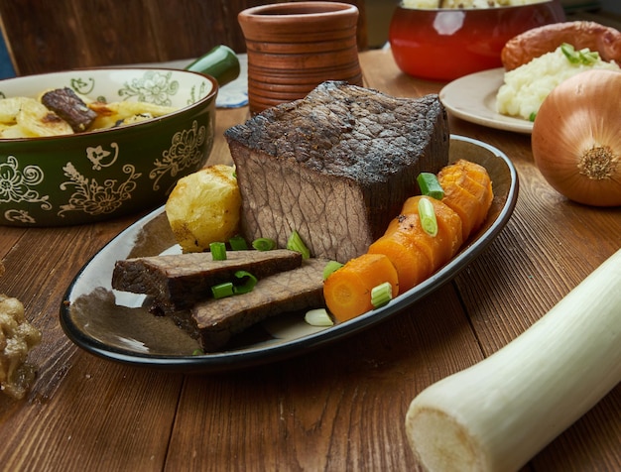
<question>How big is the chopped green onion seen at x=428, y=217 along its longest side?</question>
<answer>About 2 centimeters.</answer>
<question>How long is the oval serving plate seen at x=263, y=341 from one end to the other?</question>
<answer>About 25 centimeters.</answer>
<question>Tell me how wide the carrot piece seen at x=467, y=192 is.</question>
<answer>About 3 centimeters.</answer>
